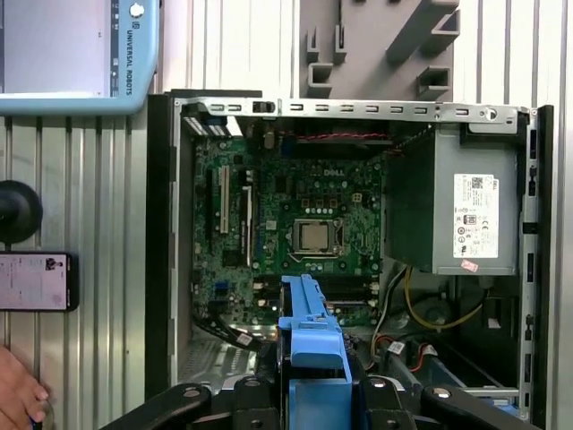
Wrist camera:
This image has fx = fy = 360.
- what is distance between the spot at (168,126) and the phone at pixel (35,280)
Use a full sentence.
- The estimated distance from the phone at pixel (35,280) to the spot at (168,126) is 318 mm.
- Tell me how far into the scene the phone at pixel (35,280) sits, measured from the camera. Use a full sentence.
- Seen from the camera, the phone at pixel (35,280) lies at a depth of 459 mm.
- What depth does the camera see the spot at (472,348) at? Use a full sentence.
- The estimated depth of the spot at (472,348) from the camera is 432 mm.
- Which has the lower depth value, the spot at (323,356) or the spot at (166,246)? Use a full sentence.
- Comparing the spot at (323,356) with the spot at (166,246), the nearer to the camera is the spot at (323,356).
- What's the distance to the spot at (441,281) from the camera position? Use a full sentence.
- Looking through the camera, the spot at (441,281) is about 480 mm away.
